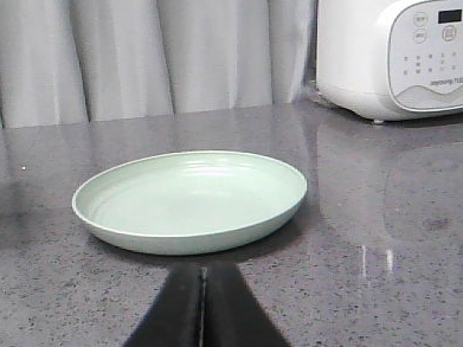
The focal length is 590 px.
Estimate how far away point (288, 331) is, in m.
0.35
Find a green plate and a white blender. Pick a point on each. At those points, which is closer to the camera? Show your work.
Green plate: pixel (211, 200), depth ≈ 53.3 cm
White blender: pixel (411, 23), depth ≈ 68.9 cm
Comparison: 53.3 < 68.9
Closer: green plate
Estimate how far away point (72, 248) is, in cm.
47.5
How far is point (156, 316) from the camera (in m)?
0.09
